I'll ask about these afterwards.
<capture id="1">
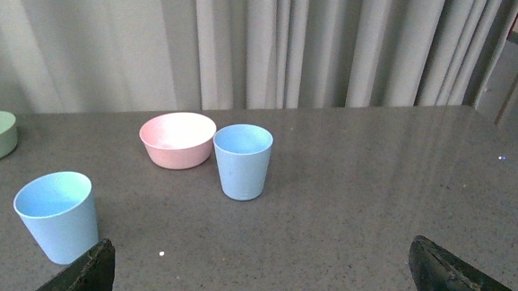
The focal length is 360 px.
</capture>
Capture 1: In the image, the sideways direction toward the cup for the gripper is left.
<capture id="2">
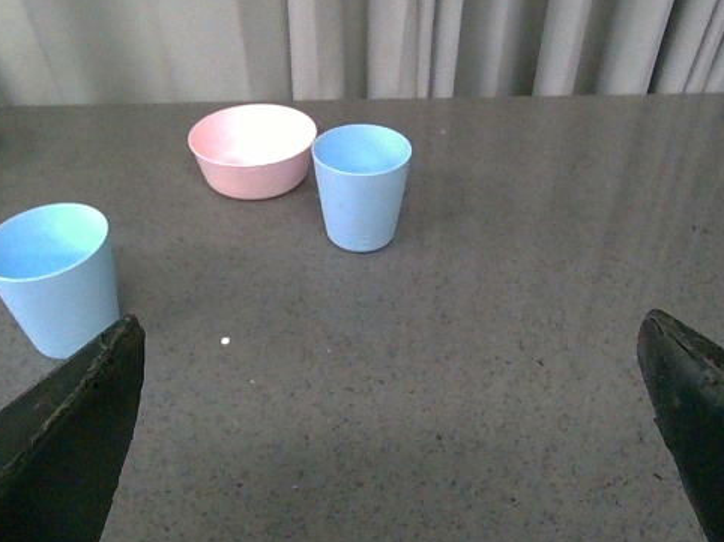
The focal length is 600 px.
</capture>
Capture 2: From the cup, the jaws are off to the right as seen in the photo.
